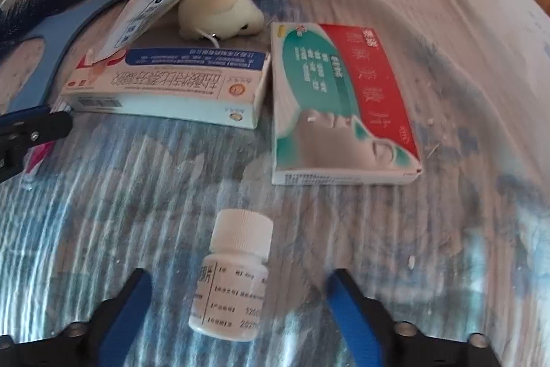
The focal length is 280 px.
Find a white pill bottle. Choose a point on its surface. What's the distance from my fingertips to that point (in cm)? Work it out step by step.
Where the fingertips would meet: pixel (241, 274), depth ~ 12.9 cm
White pill bottle: pixel (229, 297), depth ~ 9.7 cm
Ahead = object depth - fingertip depth = 9.7 - 12.9 = -3.2 cm
Right of the fingertips ~ -0.5 cm
Down from the fingertips ~ 0.0 cm
Distance = sqrt(ahead**2 + right**2 + down**2) = sqrt((-3.2)**2 + (-0.5)**2 + 0.0**2) = 3.2 cm
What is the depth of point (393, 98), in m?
0.125
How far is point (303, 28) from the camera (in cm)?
14.7
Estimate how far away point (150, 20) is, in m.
0.142
